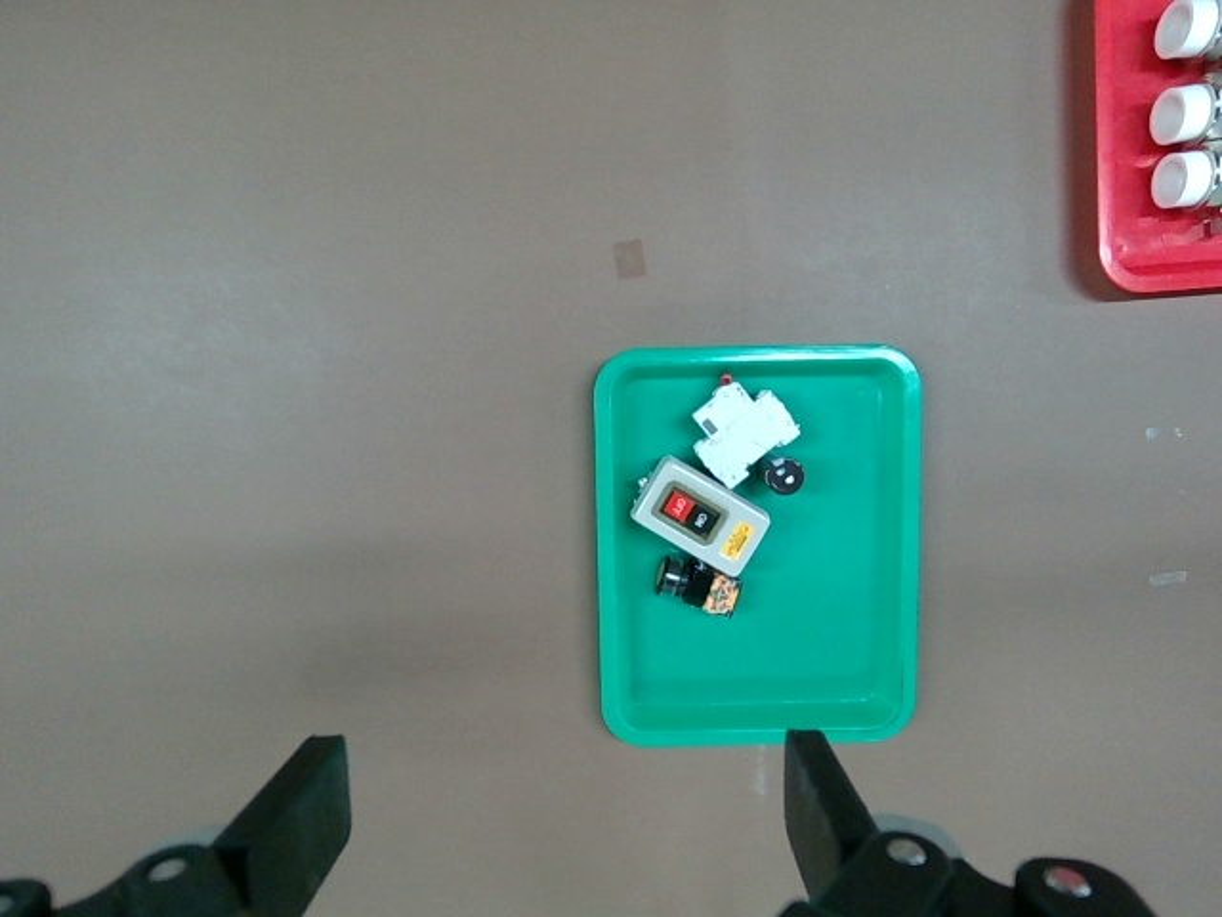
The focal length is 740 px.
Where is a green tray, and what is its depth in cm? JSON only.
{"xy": [816, 648], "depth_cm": 63.6}
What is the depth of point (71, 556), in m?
0.626
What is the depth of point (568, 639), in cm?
63.5
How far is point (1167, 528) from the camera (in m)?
0.630
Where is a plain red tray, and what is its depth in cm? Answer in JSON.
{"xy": [1156, 249], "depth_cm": 60.3}
